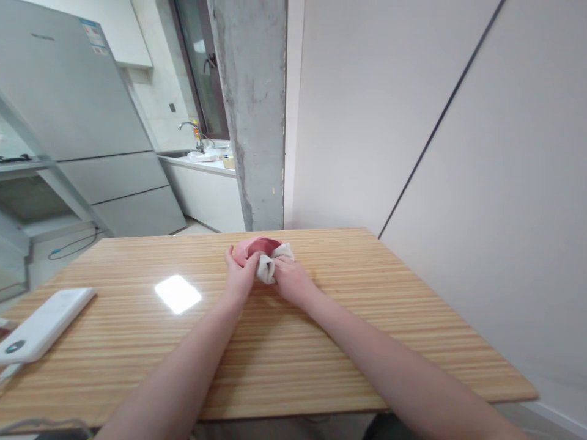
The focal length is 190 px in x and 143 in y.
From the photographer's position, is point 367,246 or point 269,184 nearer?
point 367,246

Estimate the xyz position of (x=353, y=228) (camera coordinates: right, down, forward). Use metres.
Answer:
(0.192, 0.037, 0.649)

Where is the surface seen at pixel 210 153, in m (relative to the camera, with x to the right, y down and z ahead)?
(-0.558, -0.592, 1.193)

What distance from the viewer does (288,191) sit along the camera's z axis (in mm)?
784

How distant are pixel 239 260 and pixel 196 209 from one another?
1.431 m

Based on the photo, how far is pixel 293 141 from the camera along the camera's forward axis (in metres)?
0.638

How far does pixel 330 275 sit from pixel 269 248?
0.164 metres

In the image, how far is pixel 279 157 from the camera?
0.634m

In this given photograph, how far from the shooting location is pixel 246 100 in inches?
22.58

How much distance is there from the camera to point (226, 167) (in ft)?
3.243

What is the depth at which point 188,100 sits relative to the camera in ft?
5.220

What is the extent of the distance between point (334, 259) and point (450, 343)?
0.828ft

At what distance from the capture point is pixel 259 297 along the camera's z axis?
0.385 m

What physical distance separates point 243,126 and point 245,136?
4.1 cm

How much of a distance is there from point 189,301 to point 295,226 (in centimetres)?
59.2

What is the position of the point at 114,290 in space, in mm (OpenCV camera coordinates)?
(-421, 221, 396)

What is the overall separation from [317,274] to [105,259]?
24.00 inches

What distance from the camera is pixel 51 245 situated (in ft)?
4.905

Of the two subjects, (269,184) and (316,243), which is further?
(269,184)

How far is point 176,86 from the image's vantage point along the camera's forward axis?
1.537 metres
